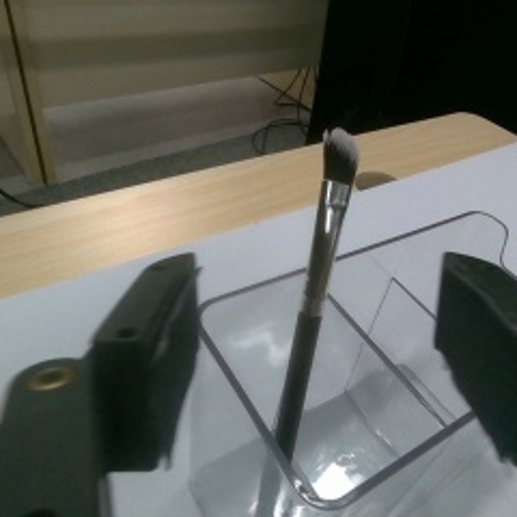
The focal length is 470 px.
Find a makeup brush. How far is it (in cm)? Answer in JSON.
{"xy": [341, 156], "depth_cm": 13.1}
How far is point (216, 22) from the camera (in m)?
1.424
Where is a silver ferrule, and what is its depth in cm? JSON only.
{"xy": [334, 190], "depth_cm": 13.4}
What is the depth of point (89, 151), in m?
1.536
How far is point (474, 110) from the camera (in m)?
1.166
